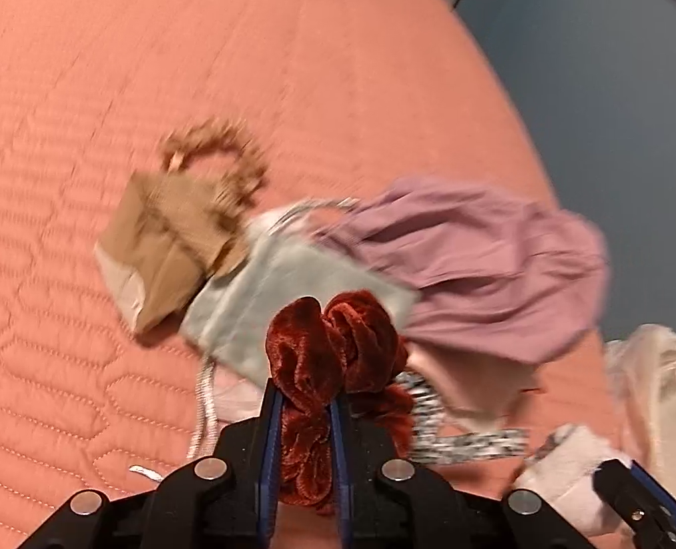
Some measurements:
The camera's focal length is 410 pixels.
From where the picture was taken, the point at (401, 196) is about 23.3 cm away.
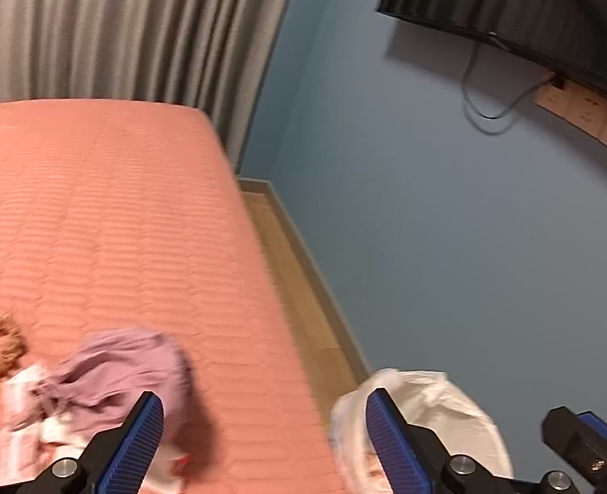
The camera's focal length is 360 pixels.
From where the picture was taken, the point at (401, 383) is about 41.4 cm away.
